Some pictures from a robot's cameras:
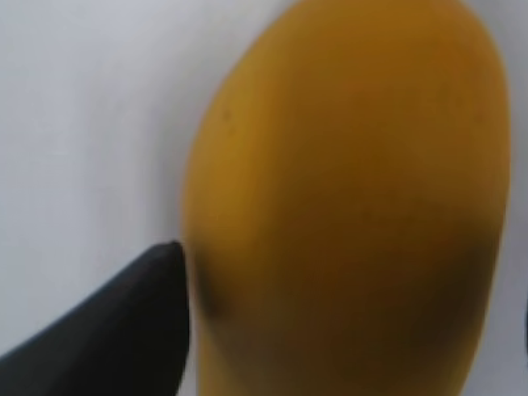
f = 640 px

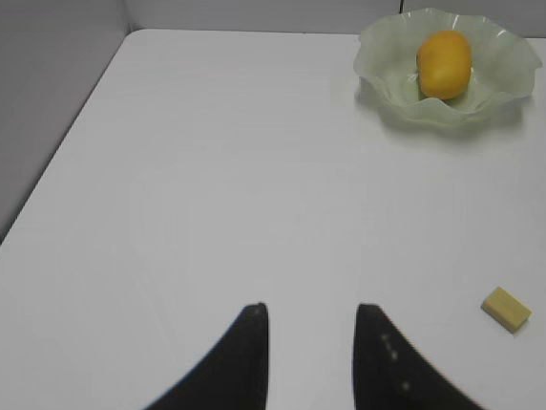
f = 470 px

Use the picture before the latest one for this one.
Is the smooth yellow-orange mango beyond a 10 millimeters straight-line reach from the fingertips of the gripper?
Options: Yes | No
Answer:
Yes
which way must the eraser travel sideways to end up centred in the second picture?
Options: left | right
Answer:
left
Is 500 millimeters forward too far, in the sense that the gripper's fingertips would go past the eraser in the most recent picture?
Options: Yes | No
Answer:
Yes
